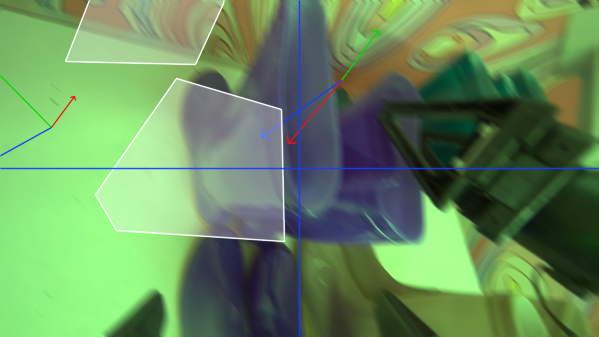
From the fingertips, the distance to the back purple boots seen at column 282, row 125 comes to 89 mm.
